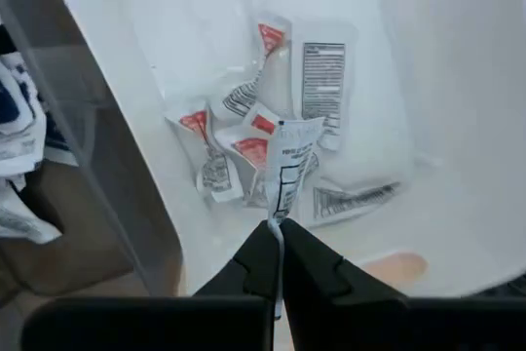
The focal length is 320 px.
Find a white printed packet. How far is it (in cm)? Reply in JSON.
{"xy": [217, 180], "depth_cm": 17.7}
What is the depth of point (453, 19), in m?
0.137
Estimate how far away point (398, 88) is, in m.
0.168
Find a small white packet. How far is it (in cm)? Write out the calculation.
Location: (323, 38)
Endpoints: (291, 82), (351, 86)
Span in pixels = √((351 − 291)² + (86 − 82)²) = 60 px
Physical span ≈ 3.2 cm
Depth = focal length × physical span / span in pixels = 320 × 3.2 / 60 = 17.1 cm
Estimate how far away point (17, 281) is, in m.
0.207
